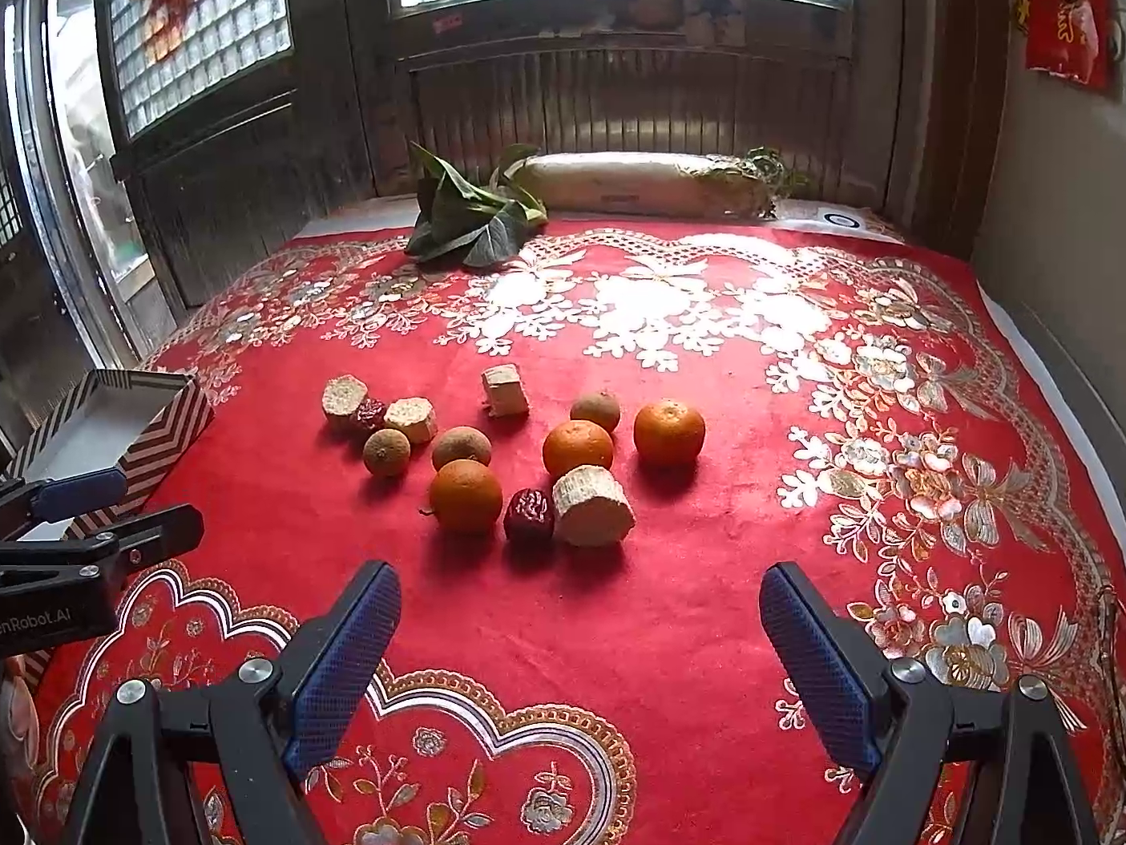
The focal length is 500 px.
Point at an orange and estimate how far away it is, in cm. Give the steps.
Position in the image: (579, 441)
Endpoints: (542, 454), (610, 439)
Span in the image = √((610 - 542)² + (454 - 439)²) = 70 px
Real span ≈ 3.2 cm
Depth = focal length · real span / span in the image = 500 · 3.2 / 70 = 22.9 cm
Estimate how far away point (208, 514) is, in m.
0.23
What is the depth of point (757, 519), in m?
0.21
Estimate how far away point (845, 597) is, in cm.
17.6
